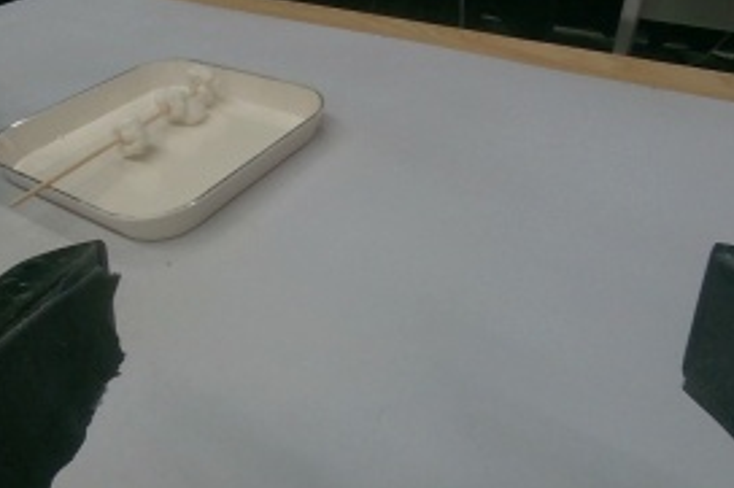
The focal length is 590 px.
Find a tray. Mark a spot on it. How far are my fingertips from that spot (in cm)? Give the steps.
Where the fingertips would meet: pixel (385, 276), depth ≈ 11.2 cm
Tray: pixel (160, 227), depth ≈ 26.5 cm
Ahead = object depth - fingertip depth = 26.5 - 11.2 = 15.3 cm
Right of the fingertips ≈ -8.9 cm
Down from the fingertips ≈ -1.1 cm
Distance = √(ahead² + right² + down²) = √(15.3² + (-8.9)² + (-1.1)²) = 17.7 cm
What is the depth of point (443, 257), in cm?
25.7
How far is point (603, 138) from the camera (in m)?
0.328
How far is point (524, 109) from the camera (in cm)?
35.9
